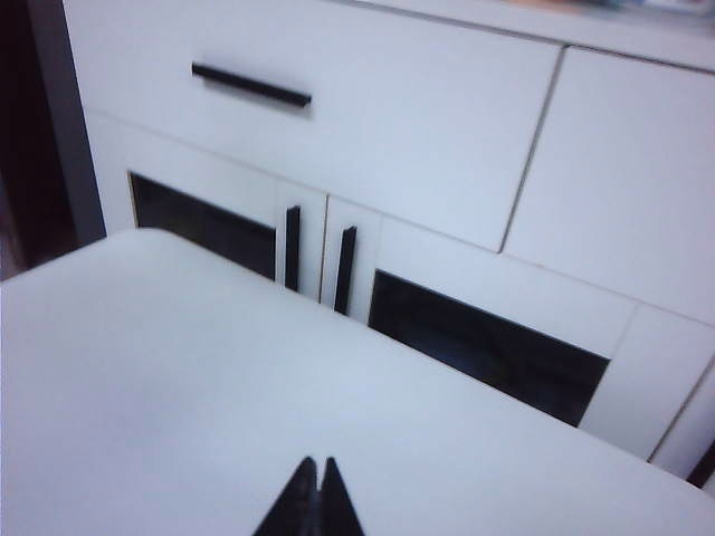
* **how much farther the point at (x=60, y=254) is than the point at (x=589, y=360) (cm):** 136
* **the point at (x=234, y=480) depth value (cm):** 39
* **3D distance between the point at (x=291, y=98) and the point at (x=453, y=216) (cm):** 20
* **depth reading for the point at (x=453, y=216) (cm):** 50
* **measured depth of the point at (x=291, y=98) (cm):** 52
